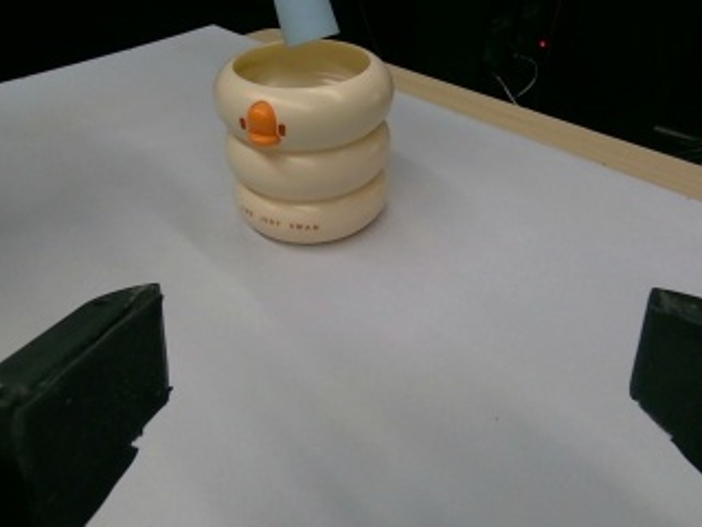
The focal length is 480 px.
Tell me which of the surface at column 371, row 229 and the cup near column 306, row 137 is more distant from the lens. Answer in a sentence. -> Looking at the surface at column 371, row 229 and the cup near column 306, row 137, the one further back is the surface at column 371, row 229.
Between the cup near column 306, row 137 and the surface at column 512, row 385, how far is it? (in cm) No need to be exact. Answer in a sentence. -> The surface at column 512, row 385 and the cup near column 306, row 137 are 16 cm apart.
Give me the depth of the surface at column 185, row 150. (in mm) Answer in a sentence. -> Along the camera's viewing axis, the surface at column 185, row 150 is 398 mm out.
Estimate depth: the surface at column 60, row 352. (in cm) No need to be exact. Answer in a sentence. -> Seen from the camera, the surface at column 60, row 352 lies at a depth of 6 cm.
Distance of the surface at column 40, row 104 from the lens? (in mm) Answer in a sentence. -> In this image, the depth of the surface at column 40, row 104 is roughly 476 mm.
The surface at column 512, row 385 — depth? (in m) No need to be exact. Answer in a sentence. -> The camera sees the surface at column 512, row 385 at a depth of 0.22 m.
